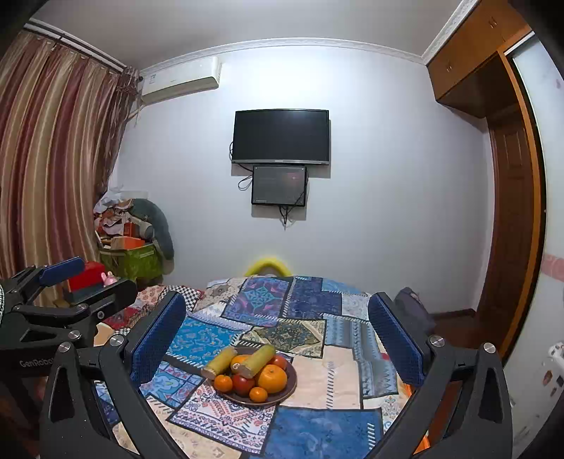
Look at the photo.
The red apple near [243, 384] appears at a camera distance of 0.350 m.
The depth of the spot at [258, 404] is 0.323 m.
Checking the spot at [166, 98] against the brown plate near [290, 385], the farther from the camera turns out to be the spot at [166, 98].
